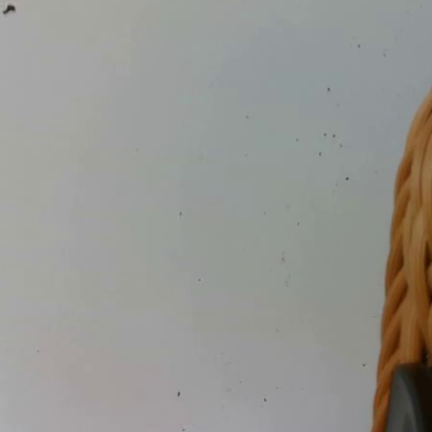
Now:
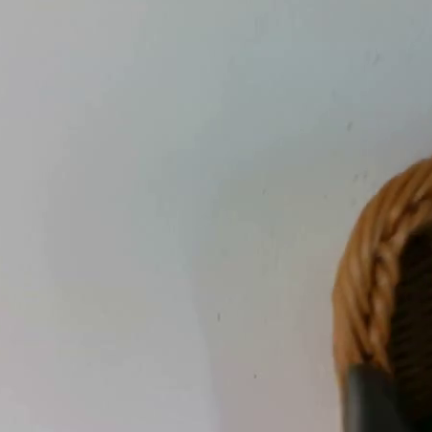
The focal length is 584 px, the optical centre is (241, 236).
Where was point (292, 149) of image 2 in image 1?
[276, 88]
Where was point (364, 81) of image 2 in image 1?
[349, 53]
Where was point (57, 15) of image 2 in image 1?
out of view
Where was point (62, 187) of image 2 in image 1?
[61, 46]
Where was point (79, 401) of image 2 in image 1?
[14, 258]
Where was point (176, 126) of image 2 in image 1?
[179, 30]
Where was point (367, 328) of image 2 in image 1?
moved
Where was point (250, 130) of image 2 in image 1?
[244, 58]
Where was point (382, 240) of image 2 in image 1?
moved
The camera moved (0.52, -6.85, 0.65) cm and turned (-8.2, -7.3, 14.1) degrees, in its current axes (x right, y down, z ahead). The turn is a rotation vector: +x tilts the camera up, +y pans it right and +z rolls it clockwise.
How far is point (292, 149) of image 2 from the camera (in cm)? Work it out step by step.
Same point in image 1: (276, 88)
Lens distortion: small
With the camera's turn undone = (276, 88) rotated by (8.2, 7.3, -14.1) degrees = (304, -21)
Disparity in y = -21 - 149 = -170 px
Pixels from centre = -21 - 236 = -257 px
Depth = (focal length * move down - pixels from centre * move ahead) / disparity = (584 * (-6.85) - (-257) * 0.65) / (-170) = (-4000.4 - (-167.05)) / (-170) = -3833.35 / (-170) = 22.5 cm
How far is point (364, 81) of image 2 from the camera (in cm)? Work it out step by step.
Same point in image 1: (349, 53)
Lens distortion: small
With the camera's turn undone = (349, 53) rotated by (8.2, 7.3, -14.1) degrees = (373, -83)
Disparity in y = -83 - 81 = -164 px
Pixels from centre = -83 - 236 = -319 px
Depth = (focal length * move down - pixels from centre * move ahead) / disparity = (584 * (-6.85) - (-319) * 0.65) / (-164) = (-4000.4 - (-207.35)) / (-164) = -3793.05 / (-164) = 23.1 cm
